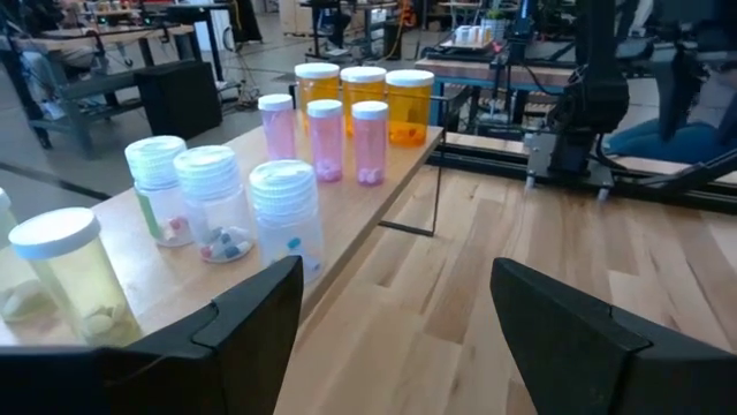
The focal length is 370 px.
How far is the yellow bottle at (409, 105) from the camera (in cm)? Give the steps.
Real size ≈ 7.1 cm
Opposite edges: (409, 69), (409, 145)
Apparent size = 145 − 69 = 76 px
Depth = focal length × real size ÷ apparent size = 370 × 7.1 ÷ 76 = 34.6 cm
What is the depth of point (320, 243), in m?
0.209
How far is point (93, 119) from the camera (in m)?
3.122
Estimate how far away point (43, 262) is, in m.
0.135
